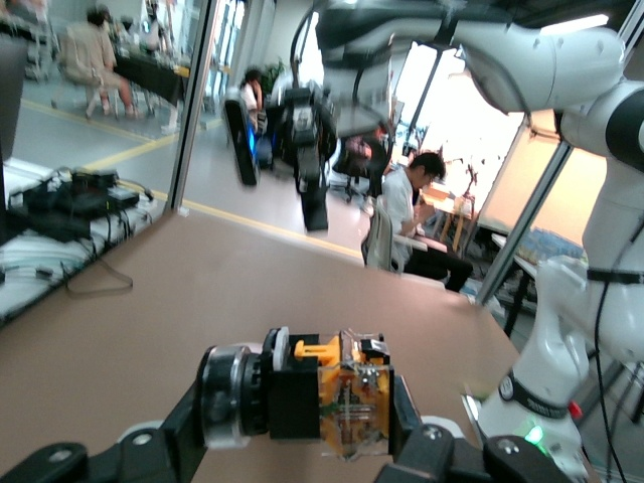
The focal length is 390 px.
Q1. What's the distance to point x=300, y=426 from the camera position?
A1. 5.0 inches.

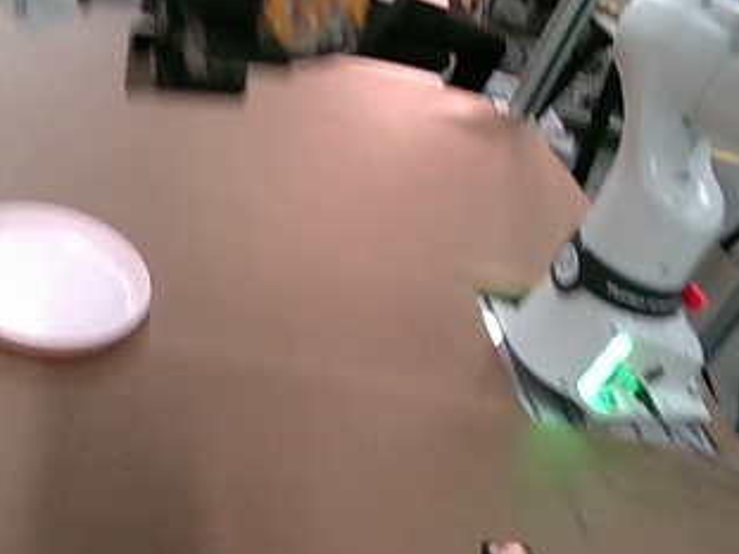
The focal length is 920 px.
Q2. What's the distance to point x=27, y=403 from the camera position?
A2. 27.7 inches.

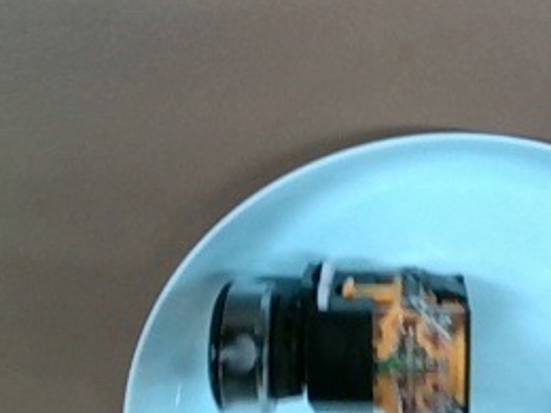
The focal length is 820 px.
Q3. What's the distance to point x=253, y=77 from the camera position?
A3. 8.9 inches.

